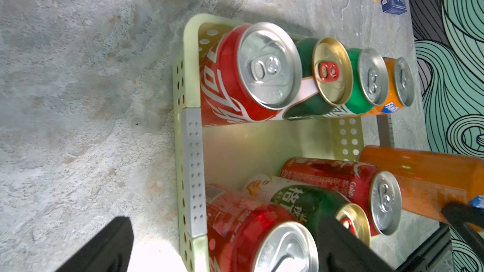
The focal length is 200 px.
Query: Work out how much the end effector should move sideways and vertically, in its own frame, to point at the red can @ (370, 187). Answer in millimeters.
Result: Right 130 millimeters, down 50 millimeters
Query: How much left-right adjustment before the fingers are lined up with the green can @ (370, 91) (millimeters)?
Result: Right 140 millimeters
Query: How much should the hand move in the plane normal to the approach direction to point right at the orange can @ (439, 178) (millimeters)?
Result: Right 208 millimeters, down 55 millimeters
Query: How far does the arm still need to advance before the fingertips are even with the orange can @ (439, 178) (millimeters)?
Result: 85 millimeters
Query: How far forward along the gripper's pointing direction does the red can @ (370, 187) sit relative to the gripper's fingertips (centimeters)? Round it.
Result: 7 centimeters
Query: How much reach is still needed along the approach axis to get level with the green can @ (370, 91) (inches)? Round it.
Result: 5 inches
